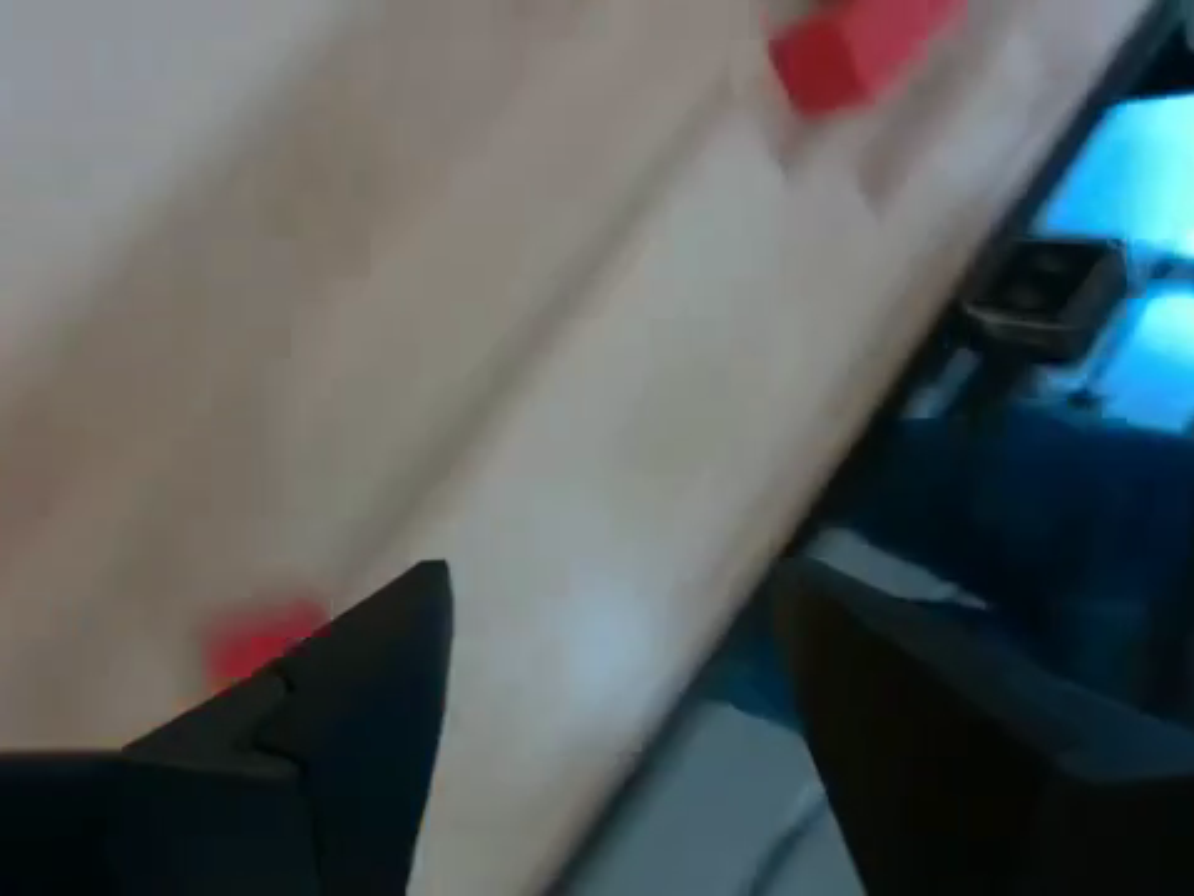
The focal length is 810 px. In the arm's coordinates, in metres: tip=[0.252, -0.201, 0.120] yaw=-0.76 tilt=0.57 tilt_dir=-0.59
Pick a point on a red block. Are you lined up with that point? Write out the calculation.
Red block: pixel (842, 53)
Spot straight below the gripper: (319, 427)
Offset right in the picture ≈ 0.165 m
Offset up in the picture ≈ 0.104 m
Picture right, in the arm's axes = (cos(yaw), sin(yaw)) = (cos(-0.76), sin(-0.76)) = (0.725, -0.689)
Picture up, in the arm's axes = (-sin(yaw), cos(yaw)) = (0.689, 0.725)
Move = offset right × picture right + offset up × picture up = 0.165 × (0.725, -0.689) + 0.104 × (0.689, 0.725) = (0.191, -0.038) m
New position = tip + move = (0.252, -0.201) + (0.191, -0.038) = (0.443, -0.239) m
Length of the move = √(0.191² + (-0.038)²) = 0.195 m
Lined up (within 0.02 m)? 0.195 ≥ 0.02, so no
